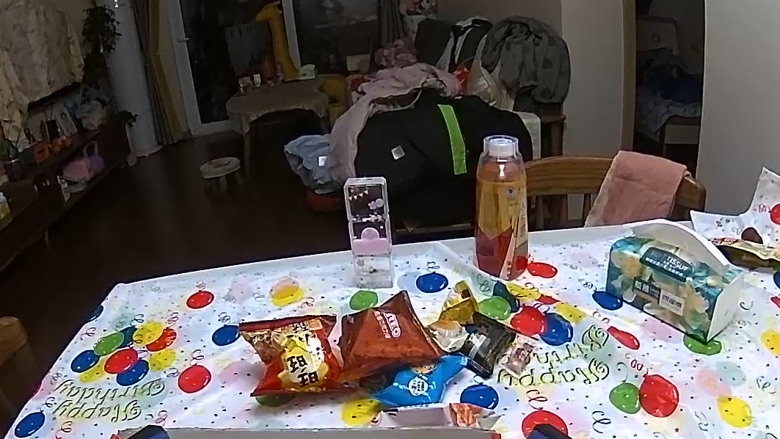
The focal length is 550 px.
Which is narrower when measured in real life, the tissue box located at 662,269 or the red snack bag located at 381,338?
The red snack bag.
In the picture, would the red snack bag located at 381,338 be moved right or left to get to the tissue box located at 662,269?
Right.
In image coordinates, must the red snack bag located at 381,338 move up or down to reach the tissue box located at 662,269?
Up.
